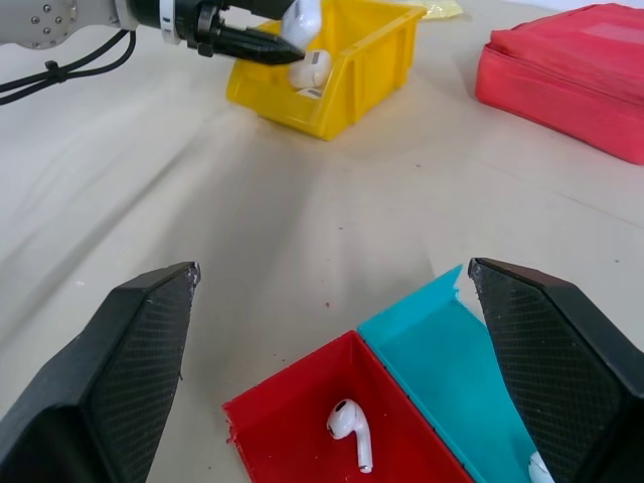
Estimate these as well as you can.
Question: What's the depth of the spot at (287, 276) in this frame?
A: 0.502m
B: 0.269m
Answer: B

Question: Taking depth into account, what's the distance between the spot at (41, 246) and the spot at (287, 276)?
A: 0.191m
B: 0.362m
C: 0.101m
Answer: A

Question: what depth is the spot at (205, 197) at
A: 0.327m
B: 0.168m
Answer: A

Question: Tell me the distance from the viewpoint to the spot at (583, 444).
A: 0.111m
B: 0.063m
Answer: B

